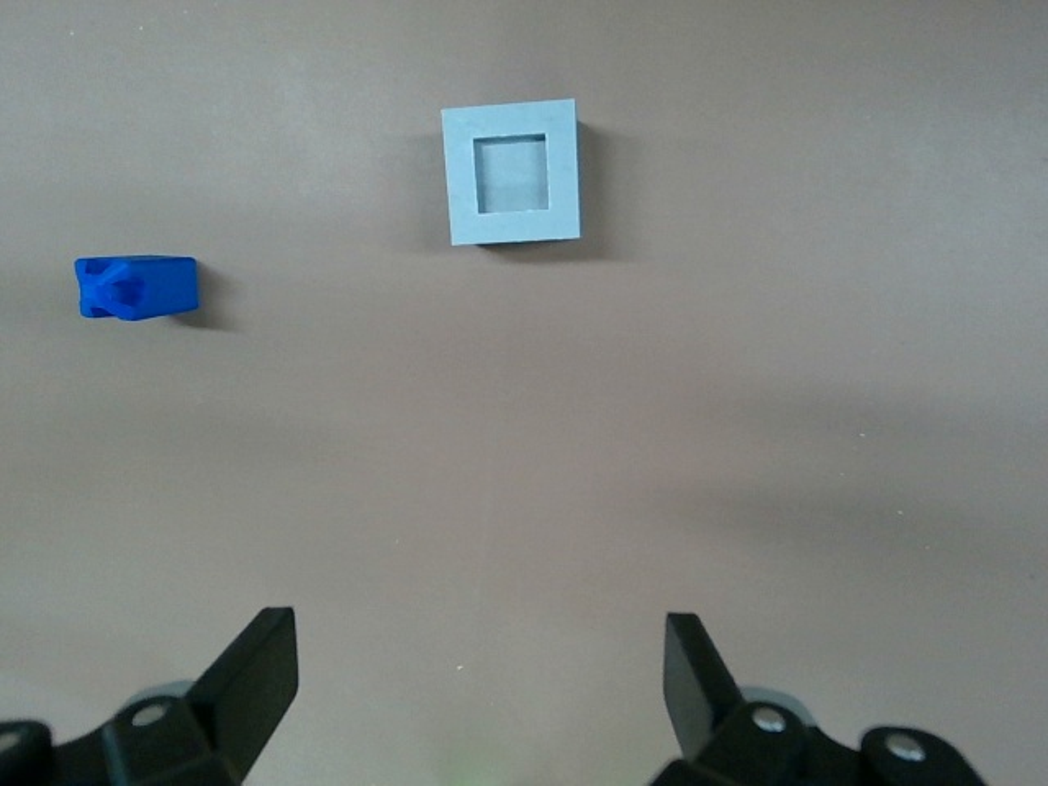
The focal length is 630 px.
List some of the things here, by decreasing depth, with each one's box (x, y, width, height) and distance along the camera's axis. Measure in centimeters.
- blue plastic block: [75, 255, 123, 66]; 49.1 cm
- blue plastic block: [442, 100, 139, 146]; 44.3 cm

